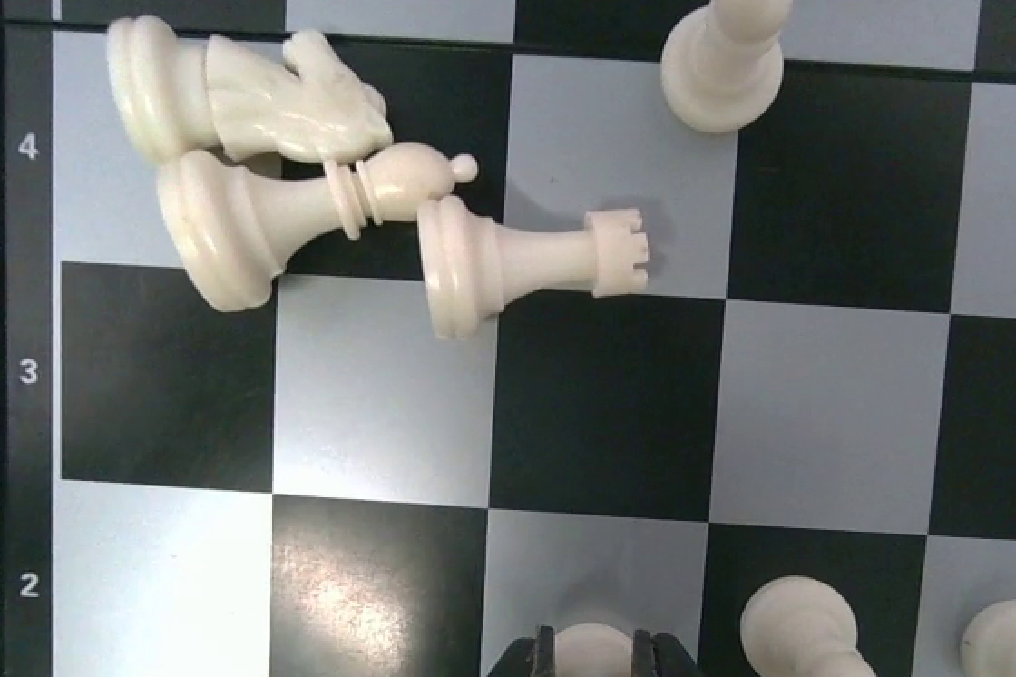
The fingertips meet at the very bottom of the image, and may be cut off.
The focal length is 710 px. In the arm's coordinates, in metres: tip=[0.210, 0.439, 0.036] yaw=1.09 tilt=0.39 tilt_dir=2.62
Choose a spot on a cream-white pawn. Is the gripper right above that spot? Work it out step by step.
Cream-white pawn: at (801, 630)
Where the gripper would land: (593, 672)
Error right in the image ≈ 0.027 m
Error up in the image ≈ 0.006 m
Image right, in the arm's axes = (cos(yaw), sin(yaw)) = (cos(1.09), sin(1.09)) = (0.462, 0.887)
Image up, in the arm's axes = (-sin(yaw), cos(yaw)) = (-0.887, 0.462)
Move = error right × image right + error up × image up = 0.027 × (0.462, 0.887) + 0.006 × (-0.887, 0.462) = (0.007, 0.027) m
Target = tip + move = (0.210, 0.439) + (0.007, 0.027) = (0.217, 0.466) m
Distance to move = √(0.007² + 0.027²) = 0.028 m
Lined up (within 0.02 m)? 0.028 ≥ 0.02, so no
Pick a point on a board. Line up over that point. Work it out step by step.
Board: at (293, 514)
Where the gripper would land: (593, 672)
Error right in the image ≈ -0.043 m
Error up in the image ≈ 0.020 m
Image right, in the arm's axes = (cos(yaw), sin(yaw)) = (cos(1.09), sin(1.09)) = (0.462, 0.887)
Image up, in the arm's axes = (-sin(yaw), cos(yaw)) = (-0.887, 0.462)
Move = error right × image right + error up × image up = -0.043 × (0.462, 0.887) + 0.020 × (-0.887, 0.462) = (-0.038, -0.029) m
Target = tip + move = (0.210, 0.439) + (-0.038, -0.029) = (0.172, 0.410) m
Distance to move = √((-0.038)² + (-0.029)²) = 0.048 m
Lined up before moving (within 0.02 m)? 0.048 ≥ 0.02, so no
